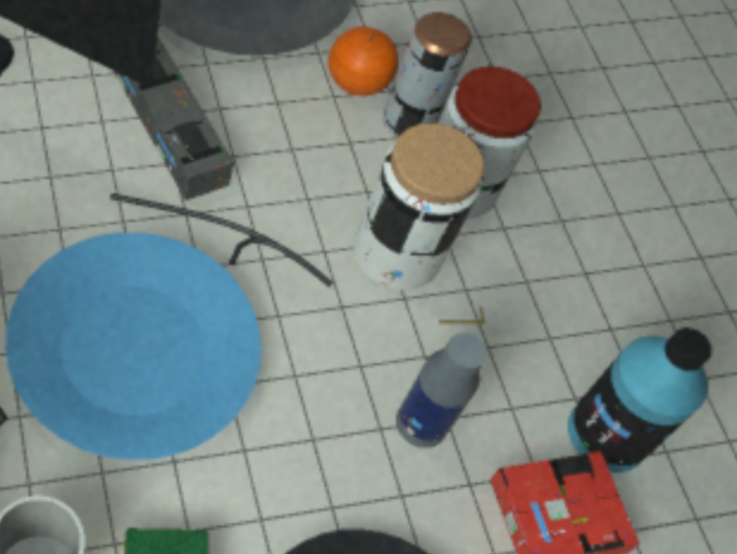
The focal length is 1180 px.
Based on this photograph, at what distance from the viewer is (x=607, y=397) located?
3.247 feet

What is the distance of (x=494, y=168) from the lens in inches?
42.61

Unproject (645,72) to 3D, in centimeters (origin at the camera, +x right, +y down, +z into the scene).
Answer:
(28.7, -21.6, 130.8)

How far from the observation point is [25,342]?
3.178ft

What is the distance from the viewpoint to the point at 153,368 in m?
1.00

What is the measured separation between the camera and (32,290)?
992mm

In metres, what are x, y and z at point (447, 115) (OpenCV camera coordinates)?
(0.069, -0.143, 1.070)

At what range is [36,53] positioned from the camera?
1.15 metres

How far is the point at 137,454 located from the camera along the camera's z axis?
937 mm

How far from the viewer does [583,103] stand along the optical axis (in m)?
1.27

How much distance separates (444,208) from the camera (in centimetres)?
98.8
